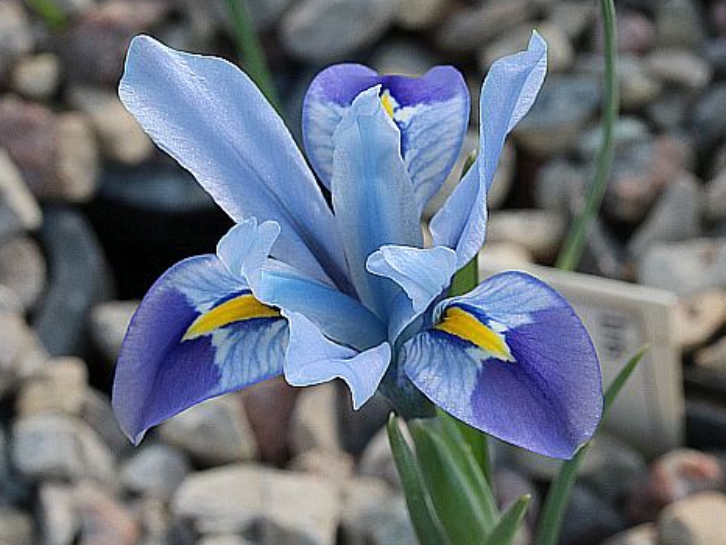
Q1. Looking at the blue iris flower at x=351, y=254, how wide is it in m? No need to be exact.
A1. 0.06

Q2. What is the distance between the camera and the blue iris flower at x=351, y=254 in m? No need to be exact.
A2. 0.28

